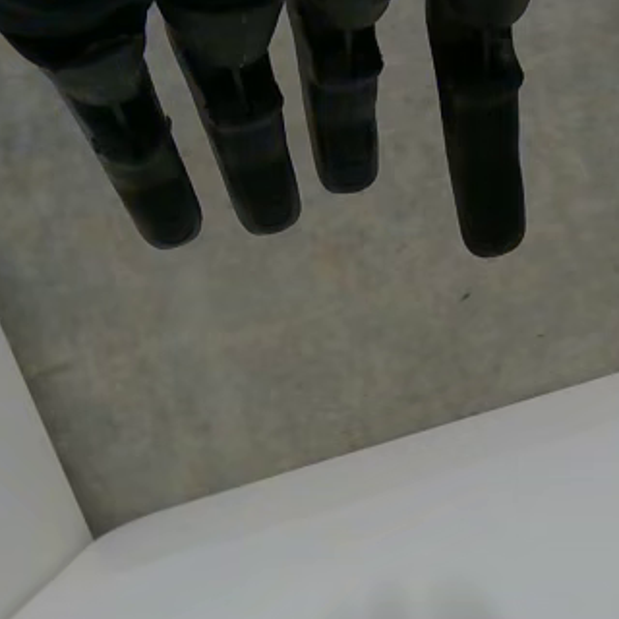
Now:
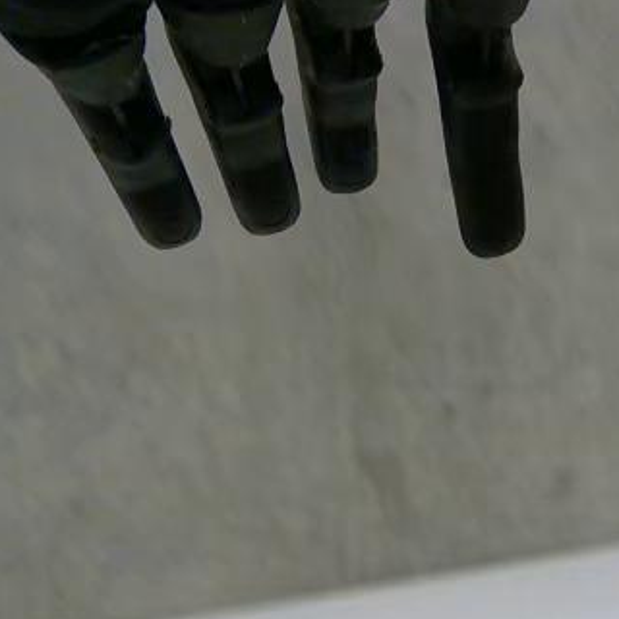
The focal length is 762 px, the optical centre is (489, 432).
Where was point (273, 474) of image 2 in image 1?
out of view
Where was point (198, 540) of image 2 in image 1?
[571, 311]
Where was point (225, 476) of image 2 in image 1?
[586, 246]
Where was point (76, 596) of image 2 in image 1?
[479, 376]
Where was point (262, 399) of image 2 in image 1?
[607, 163]
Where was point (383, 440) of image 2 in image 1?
out of view
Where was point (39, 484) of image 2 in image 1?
[431, 278]
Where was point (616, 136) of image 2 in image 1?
out of view
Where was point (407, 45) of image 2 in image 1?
out of view
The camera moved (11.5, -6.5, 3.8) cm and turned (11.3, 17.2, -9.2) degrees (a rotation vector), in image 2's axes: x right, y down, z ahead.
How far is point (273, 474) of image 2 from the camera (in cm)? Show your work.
In image 1: out of view, so can't triangulate
Depth by eye ≈ 63.5 cm
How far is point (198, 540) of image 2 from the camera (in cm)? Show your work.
In image 1: (571, 311)
Lens distortion: small
With the camera's turn undone = (571, 311) rotated by (-11.3, -17.2, 9.2) degrees = (347, 458)
Shift in x = 347 − 198 = 149 px
Pixels from centre = 347 − 489 = -142 px
Depth = (focal length × move right − pixels from centre × move ahead) ÷ shift = (762 × 11.5 − (-142) × 3.8) ÷ 149 = (8763 − (-539.6)) ÷ 149 = 9302.6 ÷ 149 = 62.4 cm
